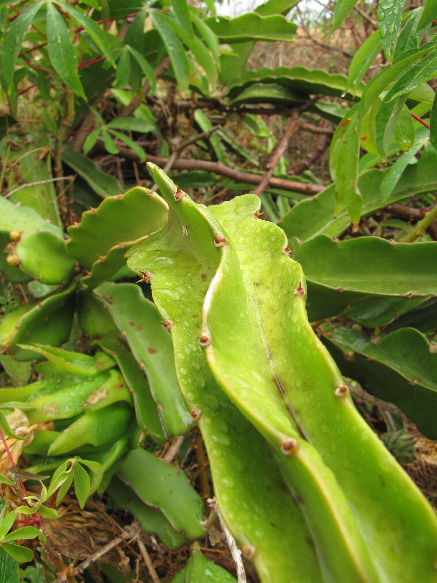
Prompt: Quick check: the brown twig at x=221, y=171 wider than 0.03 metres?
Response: nope

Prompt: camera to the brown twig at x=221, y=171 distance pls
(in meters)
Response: roughly 0.669 metres

